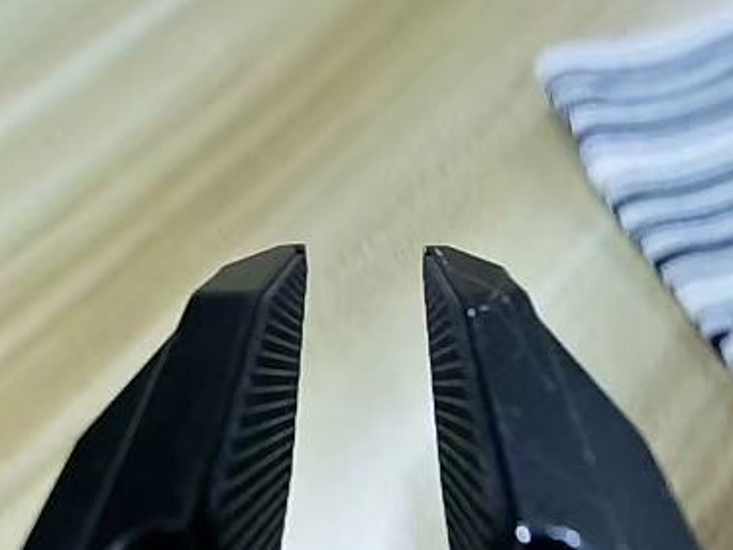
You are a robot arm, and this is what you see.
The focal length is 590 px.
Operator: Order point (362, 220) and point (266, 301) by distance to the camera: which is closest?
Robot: Point (266, 301)
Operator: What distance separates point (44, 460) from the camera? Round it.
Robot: 16 centimeters
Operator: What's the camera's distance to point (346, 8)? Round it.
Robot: 23 centimeters
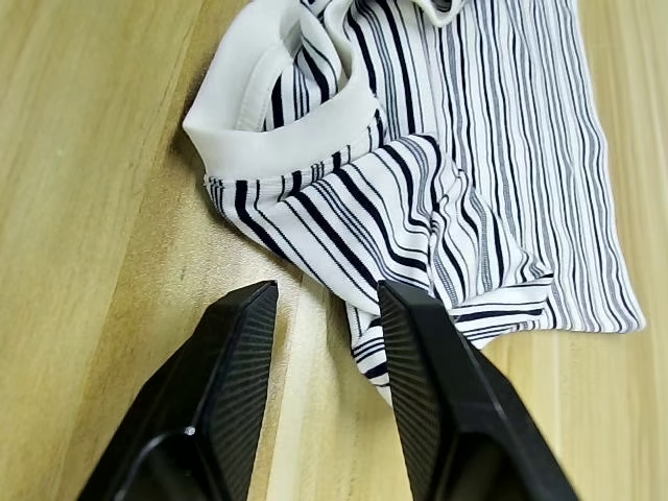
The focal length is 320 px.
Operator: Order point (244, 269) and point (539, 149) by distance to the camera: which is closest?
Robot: Point (244, 269)
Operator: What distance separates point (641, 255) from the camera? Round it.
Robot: 27 centimeters
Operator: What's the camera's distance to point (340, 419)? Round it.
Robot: 13 centimeters
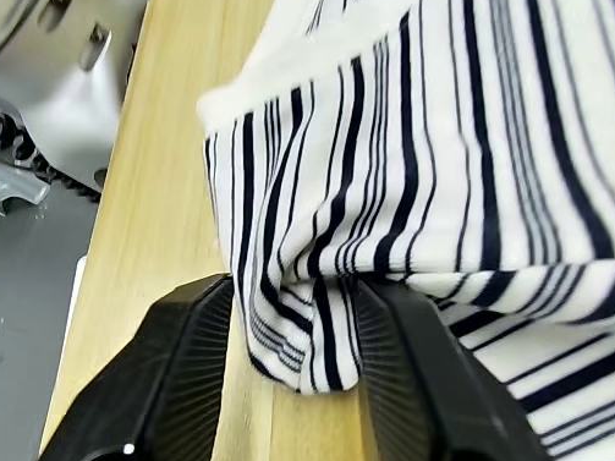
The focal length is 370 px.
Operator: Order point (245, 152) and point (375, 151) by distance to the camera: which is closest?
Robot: Point (375, 151)
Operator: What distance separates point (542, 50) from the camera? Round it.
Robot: 10 centimeters
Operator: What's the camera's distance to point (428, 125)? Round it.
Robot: 10 centimeters
